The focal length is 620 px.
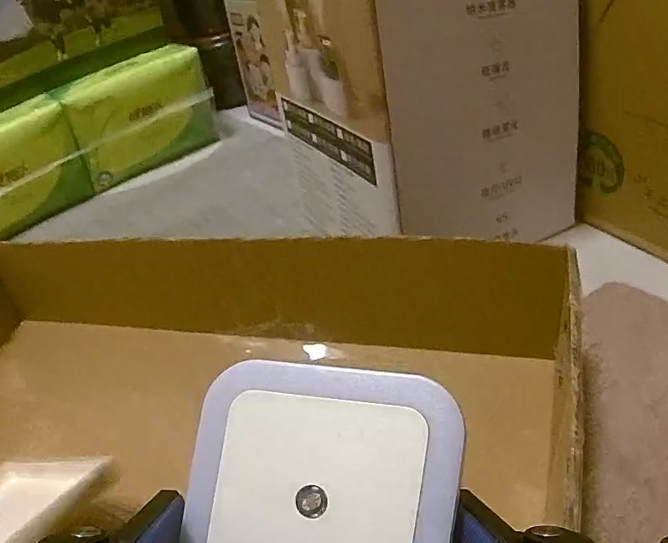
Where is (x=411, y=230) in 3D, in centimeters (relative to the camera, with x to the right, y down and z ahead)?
(4.0, -2.1, 31.8)

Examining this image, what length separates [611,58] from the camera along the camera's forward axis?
0.309m

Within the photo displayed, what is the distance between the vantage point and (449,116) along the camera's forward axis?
0.972 ft

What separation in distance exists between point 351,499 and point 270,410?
1.02 inches

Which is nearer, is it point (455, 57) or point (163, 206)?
point (455, 57)

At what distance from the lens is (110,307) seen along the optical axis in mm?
346

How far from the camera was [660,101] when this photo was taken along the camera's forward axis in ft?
0.969

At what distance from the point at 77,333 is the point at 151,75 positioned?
0.265 m

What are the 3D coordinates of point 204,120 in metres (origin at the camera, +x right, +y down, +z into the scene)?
(-0.118, -0.141, 0.560)

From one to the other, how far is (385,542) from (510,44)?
26.0 cm

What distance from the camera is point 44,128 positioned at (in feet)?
1.563

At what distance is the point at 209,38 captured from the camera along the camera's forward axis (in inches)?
23.76

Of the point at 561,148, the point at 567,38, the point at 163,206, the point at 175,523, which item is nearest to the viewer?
the point at 175,523

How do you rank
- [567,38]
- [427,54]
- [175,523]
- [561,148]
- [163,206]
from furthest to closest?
[163,206] > [561,148] > [567,38] > [427,54] > [175,523]

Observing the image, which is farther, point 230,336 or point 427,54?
point 230,336

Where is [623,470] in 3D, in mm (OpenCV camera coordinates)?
(120, 78, 228)

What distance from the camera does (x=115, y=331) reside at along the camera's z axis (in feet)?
1.158

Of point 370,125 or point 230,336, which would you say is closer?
point 370,125

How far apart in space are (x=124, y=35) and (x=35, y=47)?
0.085 metres

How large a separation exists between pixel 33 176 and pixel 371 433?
0.459m

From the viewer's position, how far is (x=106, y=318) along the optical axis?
35.3 cm

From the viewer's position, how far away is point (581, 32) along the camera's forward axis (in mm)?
319

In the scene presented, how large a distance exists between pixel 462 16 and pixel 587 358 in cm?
17.3
